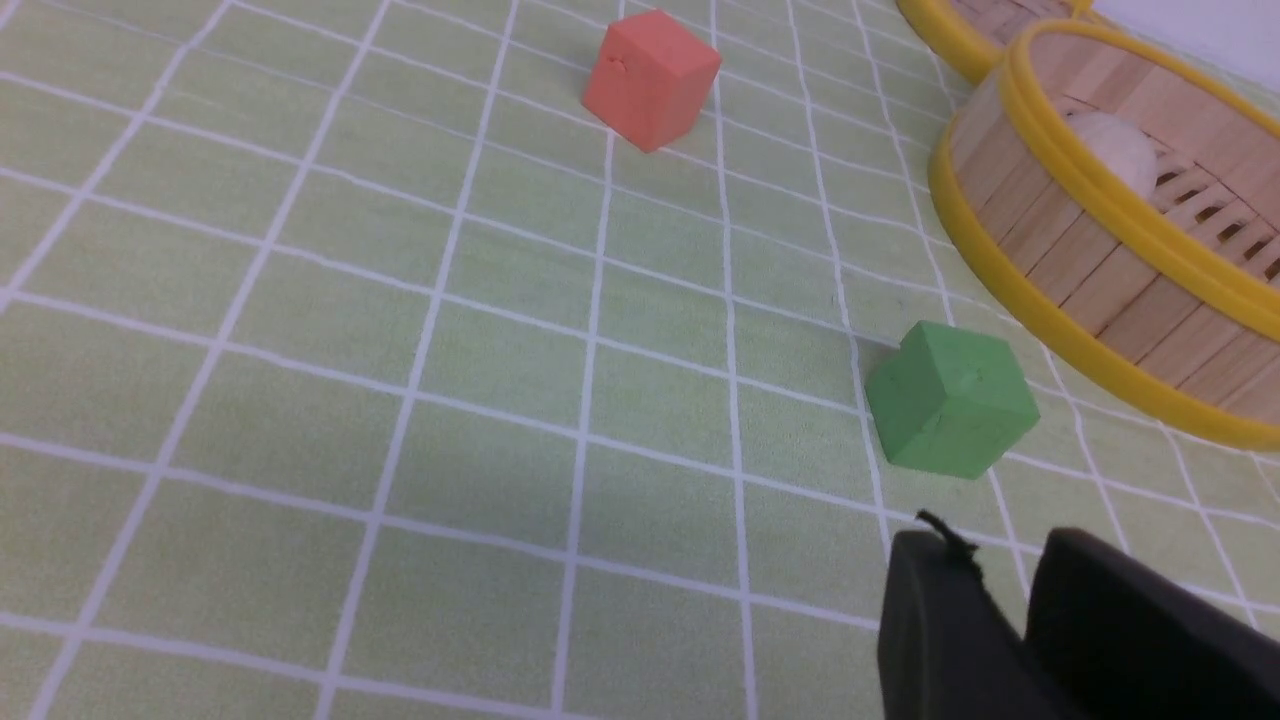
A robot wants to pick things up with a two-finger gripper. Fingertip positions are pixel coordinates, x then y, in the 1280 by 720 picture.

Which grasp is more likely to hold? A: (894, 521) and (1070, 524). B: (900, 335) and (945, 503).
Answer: B

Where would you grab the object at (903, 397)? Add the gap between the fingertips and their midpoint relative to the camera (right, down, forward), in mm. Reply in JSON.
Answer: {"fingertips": [[856, 379], [1007, 464]], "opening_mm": 57, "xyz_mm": [95, 17, 299]}

